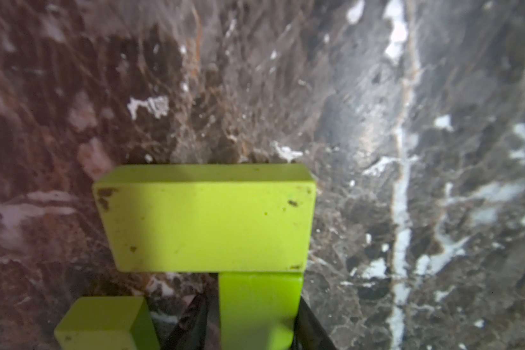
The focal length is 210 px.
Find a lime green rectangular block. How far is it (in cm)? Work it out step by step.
Location: (259, 298)
Endpoints: (220, 325), (293, 325)
Size in the image = 293 - 220 = 73 px
Physical size: about 2.7 cm
Depth = focal length * physical size / size in the image = 210 * 2.7 / 73 = 7.8 cm
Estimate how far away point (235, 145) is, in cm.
6.7
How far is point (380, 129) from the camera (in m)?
0.07
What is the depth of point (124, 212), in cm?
6.0
